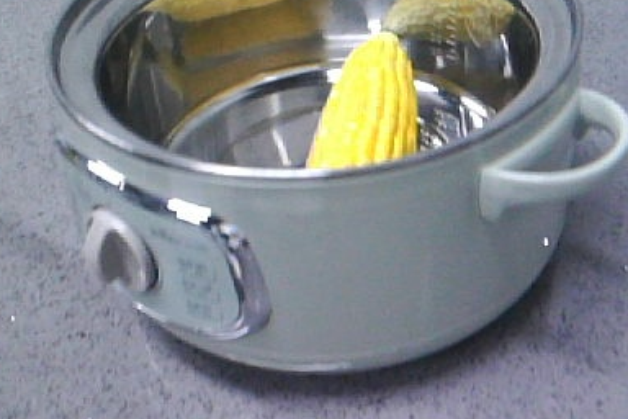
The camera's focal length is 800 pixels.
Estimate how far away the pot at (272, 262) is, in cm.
32.4
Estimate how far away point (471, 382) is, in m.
0.390
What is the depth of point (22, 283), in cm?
44.6
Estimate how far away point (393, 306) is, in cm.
33.9
